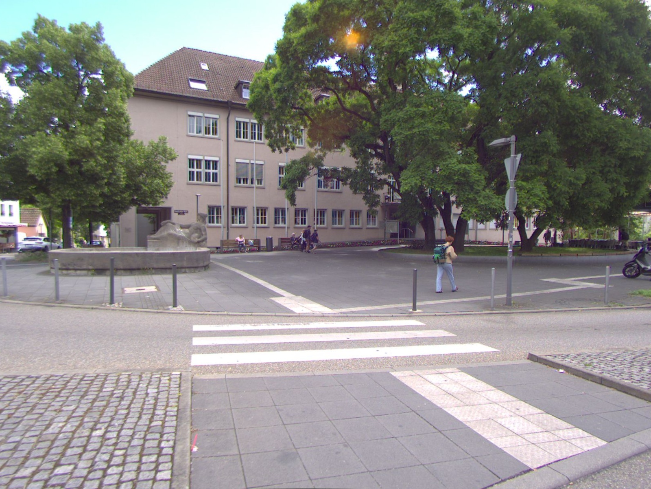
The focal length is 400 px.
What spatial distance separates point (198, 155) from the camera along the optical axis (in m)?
31.4

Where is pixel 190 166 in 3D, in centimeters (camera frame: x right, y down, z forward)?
(-1067, -591, 3123)

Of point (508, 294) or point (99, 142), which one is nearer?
point (508, 294)

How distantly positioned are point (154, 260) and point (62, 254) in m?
2.90

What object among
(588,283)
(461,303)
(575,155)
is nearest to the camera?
(461,303)

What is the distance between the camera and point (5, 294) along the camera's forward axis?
9.16 meters

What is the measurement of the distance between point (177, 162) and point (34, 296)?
2330 cm

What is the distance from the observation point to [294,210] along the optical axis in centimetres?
3570

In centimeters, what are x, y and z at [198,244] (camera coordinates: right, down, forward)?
(-507, 1, 1582)

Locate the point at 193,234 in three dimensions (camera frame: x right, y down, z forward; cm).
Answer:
(-579, -42, 1736)

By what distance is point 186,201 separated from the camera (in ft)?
102

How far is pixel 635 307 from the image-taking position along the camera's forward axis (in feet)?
32.0

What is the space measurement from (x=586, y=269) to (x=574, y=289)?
18.3 feet

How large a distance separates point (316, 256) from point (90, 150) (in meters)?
12.1

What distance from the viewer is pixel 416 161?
56.6ft

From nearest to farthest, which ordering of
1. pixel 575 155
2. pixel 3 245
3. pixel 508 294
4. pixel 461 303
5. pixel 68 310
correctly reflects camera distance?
pixel 68 310 < pixel 461 303 < pixel 508 294 < pixel 575 155 < pixel 3 245

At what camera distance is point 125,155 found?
22.4 meters

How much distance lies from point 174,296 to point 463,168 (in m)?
12.3

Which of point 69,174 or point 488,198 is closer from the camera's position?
point 488,198

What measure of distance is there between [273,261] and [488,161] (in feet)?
46.3

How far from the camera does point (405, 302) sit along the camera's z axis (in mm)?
9465

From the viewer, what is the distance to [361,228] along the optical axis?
3889 cm
